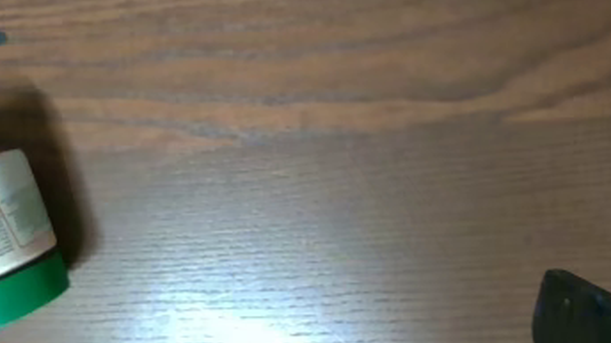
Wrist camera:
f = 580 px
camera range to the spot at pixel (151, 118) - 31.9 centimeters
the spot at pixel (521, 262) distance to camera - 32.5 centimeters
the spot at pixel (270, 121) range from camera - 31.7 centimeters
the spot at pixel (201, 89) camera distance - 31.6 centimeters
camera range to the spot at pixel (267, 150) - 32.0 centimeters
